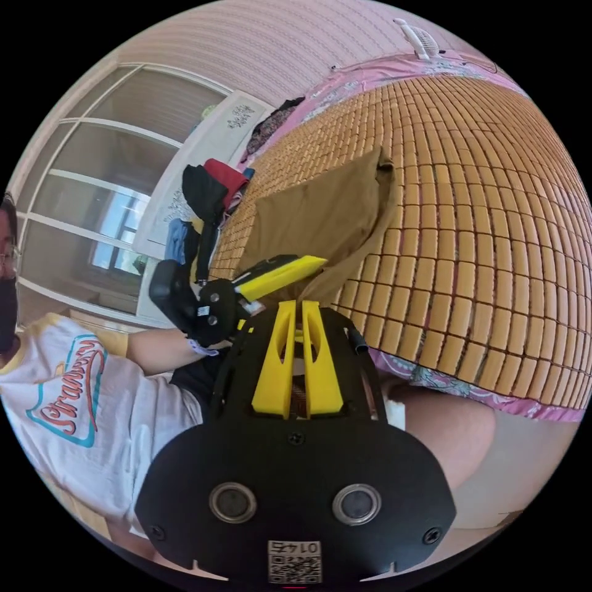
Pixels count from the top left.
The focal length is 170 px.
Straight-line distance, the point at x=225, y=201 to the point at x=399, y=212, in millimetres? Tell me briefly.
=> distance from the point at x=225, y=201 to the point at x=399, y=212 is roughly 746 mm
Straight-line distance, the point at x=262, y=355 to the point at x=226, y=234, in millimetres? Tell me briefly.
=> distance from the point at x=262, y=355 to the point at x=226, y=234 is roughly 782 mm
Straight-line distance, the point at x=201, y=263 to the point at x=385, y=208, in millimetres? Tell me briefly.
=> distance from the point at x=201, y=263 to the point at x=385, y=208 is roughly 837 mm
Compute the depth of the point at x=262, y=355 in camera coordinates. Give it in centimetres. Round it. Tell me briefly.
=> The camera sees the point at x=262, y=355 at a depth of 8 cm.
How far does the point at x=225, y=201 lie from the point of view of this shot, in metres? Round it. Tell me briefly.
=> Relative to the camera, the point at x=225, y=201 sits at a depth of 0.67 m.
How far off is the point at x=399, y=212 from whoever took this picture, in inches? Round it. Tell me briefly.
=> Along the camera's viewing axis, the point at x=399, y=212 is 7 in out.
